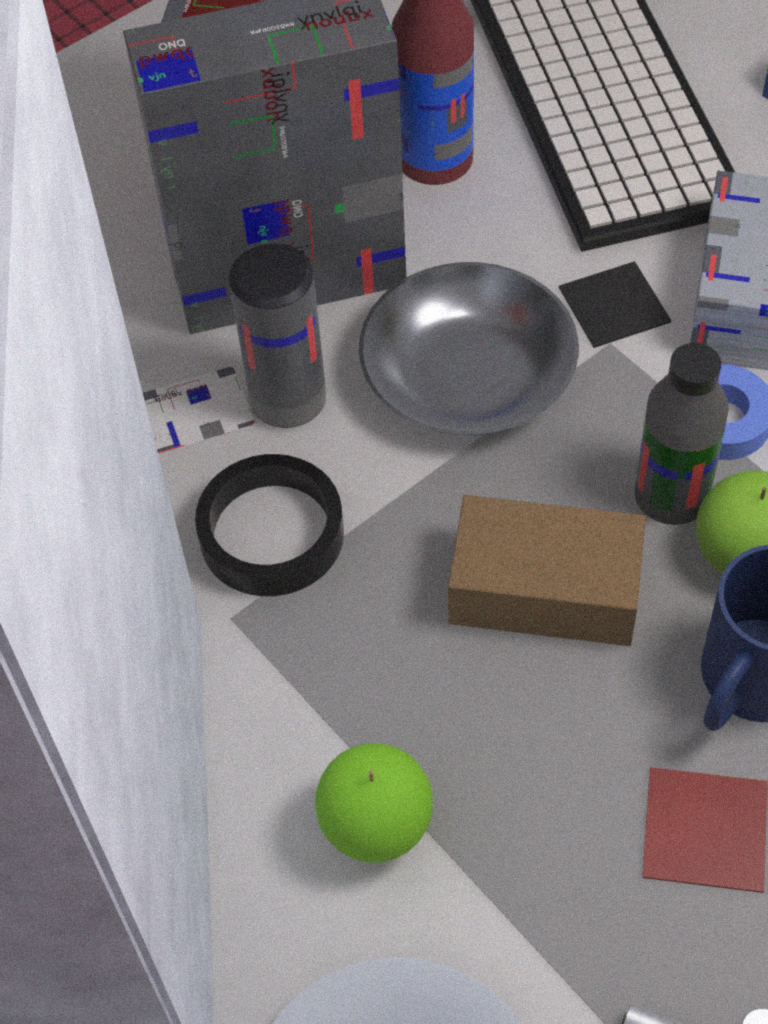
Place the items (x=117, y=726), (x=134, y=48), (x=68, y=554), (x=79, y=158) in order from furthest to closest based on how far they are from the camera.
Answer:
(x=134, y=48)
(x=79, y=158)
(x=117, y=726)
(x=68, y=554)

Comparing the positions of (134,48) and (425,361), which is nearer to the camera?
(134,48)

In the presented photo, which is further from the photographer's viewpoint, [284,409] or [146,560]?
[284,409]

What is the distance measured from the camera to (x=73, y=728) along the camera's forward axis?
0.597m

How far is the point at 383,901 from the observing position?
99.3 centimetres

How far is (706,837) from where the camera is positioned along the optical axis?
3.292 ft

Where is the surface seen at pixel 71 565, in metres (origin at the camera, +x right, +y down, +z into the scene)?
(-0.113, 0.019, 0.625)

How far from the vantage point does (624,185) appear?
127.2 cm

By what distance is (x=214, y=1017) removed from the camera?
0.958 m

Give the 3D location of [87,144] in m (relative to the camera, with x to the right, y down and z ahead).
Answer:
(-0.229, -0.284, 1.335)

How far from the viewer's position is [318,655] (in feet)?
3.547

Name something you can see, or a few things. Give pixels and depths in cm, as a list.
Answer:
- box (274, 144): 109.8 cm
- card (197, 409): 119.0 cm

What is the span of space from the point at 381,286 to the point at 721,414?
301 mm

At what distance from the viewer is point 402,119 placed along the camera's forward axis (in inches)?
49.53

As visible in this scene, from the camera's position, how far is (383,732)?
3.447 ft

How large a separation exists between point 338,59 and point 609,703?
426mm

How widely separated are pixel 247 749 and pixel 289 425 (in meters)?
0.238

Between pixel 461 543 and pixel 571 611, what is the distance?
79 mm
